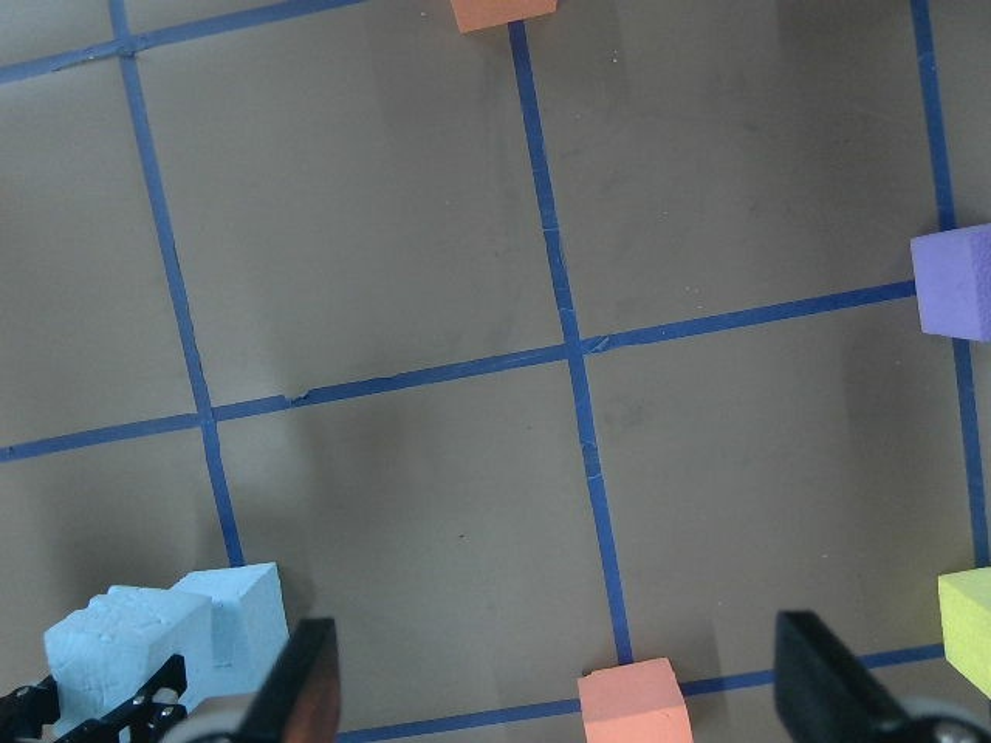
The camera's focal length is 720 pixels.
To be in line with the yellow foam cube, the fingertips should slide 10.7 in right.
